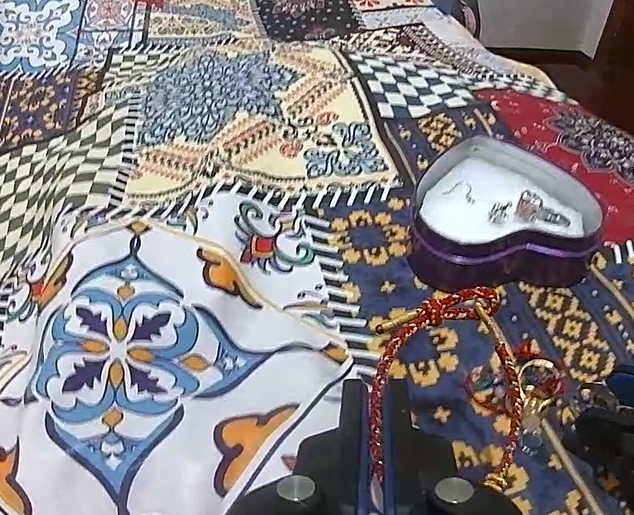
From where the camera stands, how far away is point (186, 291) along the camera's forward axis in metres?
0.201

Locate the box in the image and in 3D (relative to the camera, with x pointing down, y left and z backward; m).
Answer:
(506,258), at (0.000, -0.087, -0.211)

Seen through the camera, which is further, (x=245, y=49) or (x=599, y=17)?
(x=599, y=17)

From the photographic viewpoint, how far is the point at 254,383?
0.174m

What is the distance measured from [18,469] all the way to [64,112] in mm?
389

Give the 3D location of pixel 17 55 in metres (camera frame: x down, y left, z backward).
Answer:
(-0.233, 0.355, -0.444)

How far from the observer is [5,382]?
0.178m

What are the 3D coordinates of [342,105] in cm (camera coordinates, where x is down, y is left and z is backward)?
(-11.0, -1.6, -33.5)

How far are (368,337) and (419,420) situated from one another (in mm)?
45

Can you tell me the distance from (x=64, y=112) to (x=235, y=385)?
382mm

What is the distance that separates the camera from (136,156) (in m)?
0.301

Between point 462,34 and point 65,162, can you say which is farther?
point 462,34

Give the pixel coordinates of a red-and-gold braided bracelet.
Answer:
(431, 312)

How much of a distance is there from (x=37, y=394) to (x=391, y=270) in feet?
0.565

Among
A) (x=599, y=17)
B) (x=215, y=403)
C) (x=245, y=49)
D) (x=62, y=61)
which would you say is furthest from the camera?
(x=599, y=17)

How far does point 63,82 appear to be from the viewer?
43.8cm

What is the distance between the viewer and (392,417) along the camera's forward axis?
3.95 inches

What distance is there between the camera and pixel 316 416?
156 millimetres

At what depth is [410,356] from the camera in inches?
7.94
